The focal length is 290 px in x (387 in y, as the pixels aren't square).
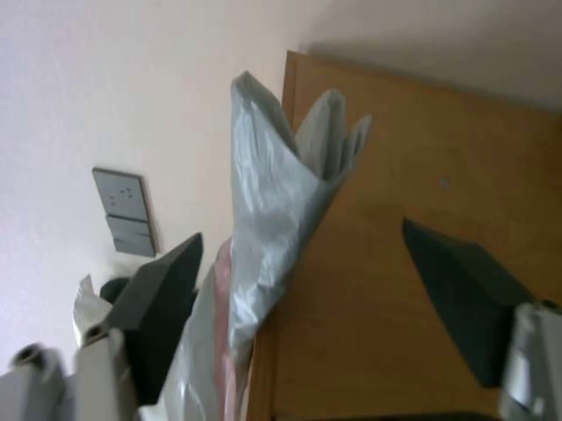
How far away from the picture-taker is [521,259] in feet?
0.761

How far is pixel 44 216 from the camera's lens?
0.575 meters

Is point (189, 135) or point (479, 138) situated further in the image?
point (189, 135)

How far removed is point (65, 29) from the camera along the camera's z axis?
0.376 m

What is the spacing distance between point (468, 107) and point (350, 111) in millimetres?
173

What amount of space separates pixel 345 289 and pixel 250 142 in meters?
0.107

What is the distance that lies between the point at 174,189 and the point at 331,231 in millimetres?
381

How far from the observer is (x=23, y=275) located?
2.264 ft

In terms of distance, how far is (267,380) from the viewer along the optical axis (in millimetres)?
151

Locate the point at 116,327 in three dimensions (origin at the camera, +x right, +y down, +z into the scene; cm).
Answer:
(-4.6, 2.4, 7.9)

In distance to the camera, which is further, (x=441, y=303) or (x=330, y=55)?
(x=330, y=55)

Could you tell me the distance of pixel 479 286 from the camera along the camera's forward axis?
0.291 ft

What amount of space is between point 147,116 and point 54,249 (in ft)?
1.307

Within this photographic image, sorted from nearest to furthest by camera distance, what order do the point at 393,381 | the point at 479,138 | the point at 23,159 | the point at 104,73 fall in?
the point at 393,381, the point at 479,138, the point at 104,73, the point at 23,159

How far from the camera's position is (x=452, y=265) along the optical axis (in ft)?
0.329

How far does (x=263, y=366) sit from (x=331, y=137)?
0.098 meters

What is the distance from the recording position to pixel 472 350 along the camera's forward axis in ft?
0.306

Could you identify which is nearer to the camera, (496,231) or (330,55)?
(496,231)

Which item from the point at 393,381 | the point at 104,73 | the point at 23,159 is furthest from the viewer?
the point at 23,159

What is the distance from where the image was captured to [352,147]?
12.7 centimetres

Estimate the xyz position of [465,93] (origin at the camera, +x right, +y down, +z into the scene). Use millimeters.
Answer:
(247, -119, 382)

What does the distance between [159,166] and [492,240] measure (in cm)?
46.8

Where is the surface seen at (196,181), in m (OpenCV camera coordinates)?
(-0.149, -0.040, 0.500)
